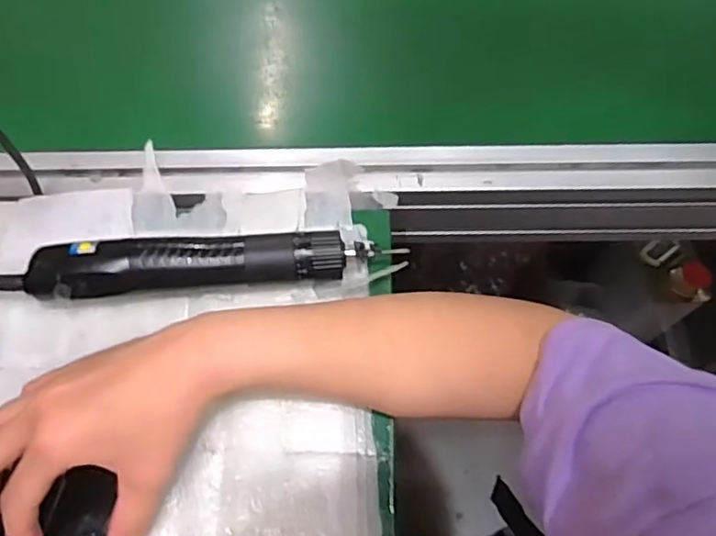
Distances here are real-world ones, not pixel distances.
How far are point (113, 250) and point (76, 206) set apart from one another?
0.250ft

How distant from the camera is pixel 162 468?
30.8 centimetres

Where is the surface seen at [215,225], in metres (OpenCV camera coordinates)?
(-0.101, -0.030, 0.420)

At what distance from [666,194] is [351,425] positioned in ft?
1.020

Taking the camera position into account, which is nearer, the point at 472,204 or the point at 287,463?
the point at 287,463

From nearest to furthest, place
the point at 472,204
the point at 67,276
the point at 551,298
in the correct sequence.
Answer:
1. the point at 67,276
2. the point at 472,204
3. the point at 551,298

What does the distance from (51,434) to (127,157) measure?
0.241 m

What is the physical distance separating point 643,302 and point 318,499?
0.823 meters

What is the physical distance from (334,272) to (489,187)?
14.4cm

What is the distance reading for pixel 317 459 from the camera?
13.93 inches

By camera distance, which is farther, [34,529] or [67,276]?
[67,276]

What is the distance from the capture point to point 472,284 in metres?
1.080

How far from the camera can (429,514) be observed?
3.508 feet

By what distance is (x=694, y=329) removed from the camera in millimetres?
1387

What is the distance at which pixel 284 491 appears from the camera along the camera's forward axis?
13.54 inches

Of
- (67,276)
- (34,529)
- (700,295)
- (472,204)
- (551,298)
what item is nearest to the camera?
(34,529)

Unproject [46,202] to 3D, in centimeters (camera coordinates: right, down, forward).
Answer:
(-22.3, -4.7, 42.6)

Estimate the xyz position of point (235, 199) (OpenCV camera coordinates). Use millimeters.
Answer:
(-87, -49, 425)

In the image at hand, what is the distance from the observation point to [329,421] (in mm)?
365

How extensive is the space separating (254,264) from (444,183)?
0.161m

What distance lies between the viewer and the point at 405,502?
1080 millimetres

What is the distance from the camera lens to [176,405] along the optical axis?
0.307m

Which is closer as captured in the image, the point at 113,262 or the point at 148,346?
the point at 148,346
